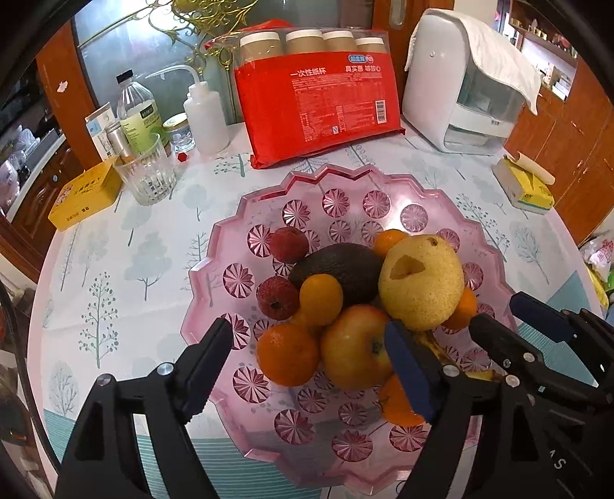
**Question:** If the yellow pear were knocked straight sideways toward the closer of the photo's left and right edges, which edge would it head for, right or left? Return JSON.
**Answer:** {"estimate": "right"}

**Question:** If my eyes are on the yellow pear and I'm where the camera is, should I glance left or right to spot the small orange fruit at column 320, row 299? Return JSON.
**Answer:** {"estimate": "left"}

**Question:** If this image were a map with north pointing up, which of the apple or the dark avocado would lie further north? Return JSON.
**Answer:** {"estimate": "the dark avocado"}

